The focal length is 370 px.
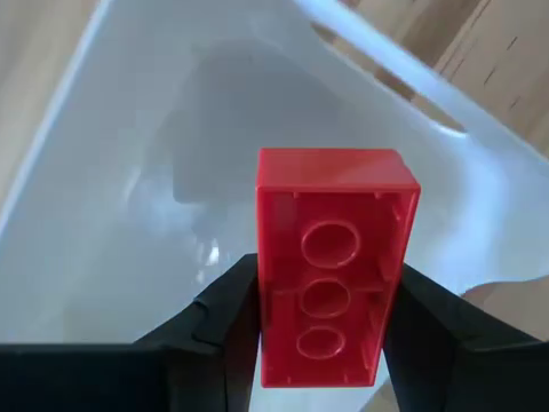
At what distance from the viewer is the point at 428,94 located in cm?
17.0

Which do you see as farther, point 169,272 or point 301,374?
point 169,272

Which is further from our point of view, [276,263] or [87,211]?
[87,211]

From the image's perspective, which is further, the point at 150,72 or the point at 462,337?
the point at 150,72

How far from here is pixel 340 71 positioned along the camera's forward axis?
16.6 centimetres

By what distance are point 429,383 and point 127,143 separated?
0.509ft

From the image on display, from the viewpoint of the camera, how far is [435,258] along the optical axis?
184 mm

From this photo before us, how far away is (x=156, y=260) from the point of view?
189 mm

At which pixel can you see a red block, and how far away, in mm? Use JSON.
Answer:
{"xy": [332, 282], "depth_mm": 85}

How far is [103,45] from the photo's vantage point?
16.0 cm

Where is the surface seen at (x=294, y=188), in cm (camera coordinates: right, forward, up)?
(0.4, 7.4, 0.4)

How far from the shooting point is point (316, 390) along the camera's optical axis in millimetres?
216

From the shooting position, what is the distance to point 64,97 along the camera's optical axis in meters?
0.17

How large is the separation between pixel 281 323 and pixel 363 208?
3.6cm

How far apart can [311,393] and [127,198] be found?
151mm

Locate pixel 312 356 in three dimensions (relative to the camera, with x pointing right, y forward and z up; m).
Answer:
(0.010, 0.094, -0.039)

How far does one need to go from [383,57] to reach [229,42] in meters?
0.07

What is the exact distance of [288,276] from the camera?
84mm
